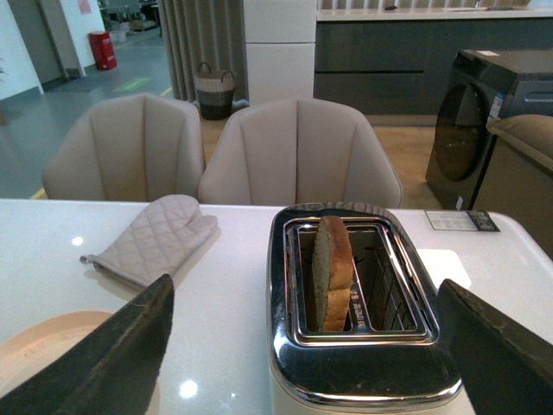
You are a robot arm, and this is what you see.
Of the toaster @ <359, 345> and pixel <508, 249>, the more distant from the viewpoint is pixel <508, 249>.
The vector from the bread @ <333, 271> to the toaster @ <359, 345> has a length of 6 centimeters.
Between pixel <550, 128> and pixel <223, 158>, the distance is 122 centimeters.
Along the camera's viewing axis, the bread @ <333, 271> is 29 centimeters out.
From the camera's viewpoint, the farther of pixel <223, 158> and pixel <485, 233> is pixel <223, 158>.
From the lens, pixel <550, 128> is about 125 centimeters away.
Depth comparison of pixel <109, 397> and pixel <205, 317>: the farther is pixel <205, 317>.
